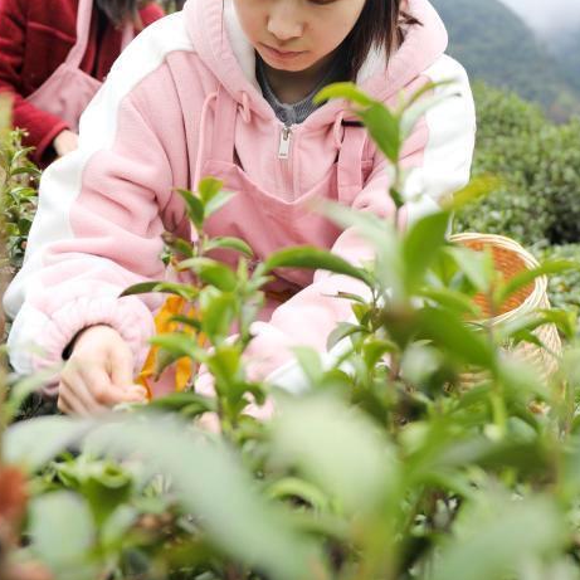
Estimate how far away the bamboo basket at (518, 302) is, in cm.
215.8
